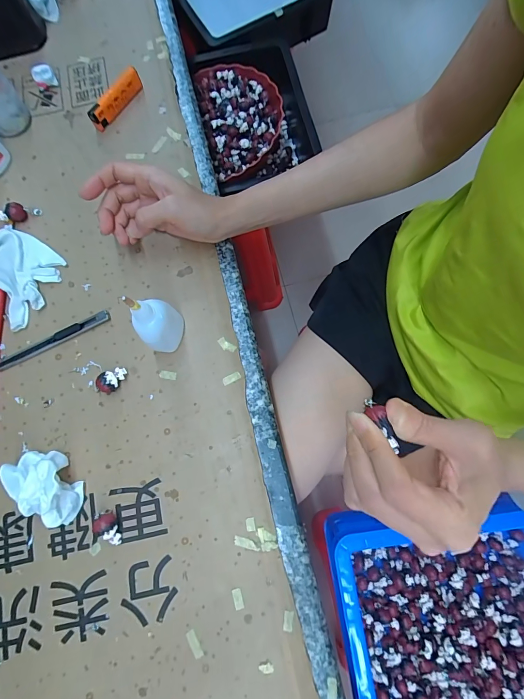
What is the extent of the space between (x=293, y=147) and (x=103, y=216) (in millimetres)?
487

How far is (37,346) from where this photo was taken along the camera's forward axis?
14.16 inches

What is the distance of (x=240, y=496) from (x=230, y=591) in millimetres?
78

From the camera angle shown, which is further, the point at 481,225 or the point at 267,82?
the point at 267,82

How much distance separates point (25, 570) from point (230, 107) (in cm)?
70.0

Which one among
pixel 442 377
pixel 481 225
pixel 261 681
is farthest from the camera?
pixel 442 377

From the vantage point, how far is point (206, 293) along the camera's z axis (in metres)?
0.37

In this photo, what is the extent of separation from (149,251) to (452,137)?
0.32 meters

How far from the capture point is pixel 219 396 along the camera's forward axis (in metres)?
0.34

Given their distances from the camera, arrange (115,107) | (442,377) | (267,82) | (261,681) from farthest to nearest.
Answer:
(267,82)
(115,107)
(442,377)
(261,681)

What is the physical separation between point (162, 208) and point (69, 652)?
0.40 meters

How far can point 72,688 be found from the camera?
0.29 metres

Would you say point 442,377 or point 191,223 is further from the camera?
point 442,377

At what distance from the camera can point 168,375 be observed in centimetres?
34.6

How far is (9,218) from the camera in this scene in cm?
39.3

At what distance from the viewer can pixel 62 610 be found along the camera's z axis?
30.3cm

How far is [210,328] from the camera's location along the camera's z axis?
355 mm

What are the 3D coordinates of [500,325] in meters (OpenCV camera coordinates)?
(0.191, -0.020, 0.274)

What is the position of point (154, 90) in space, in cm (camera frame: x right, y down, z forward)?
(-13.5, -32.3, 42.8)

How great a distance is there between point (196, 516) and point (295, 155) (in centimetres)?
66.3

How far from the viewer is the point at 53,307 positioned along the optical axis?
37.0 cm

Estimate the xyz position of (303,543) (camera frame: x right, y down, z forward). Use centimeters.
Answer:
(3.8, 17.7, 31.3)
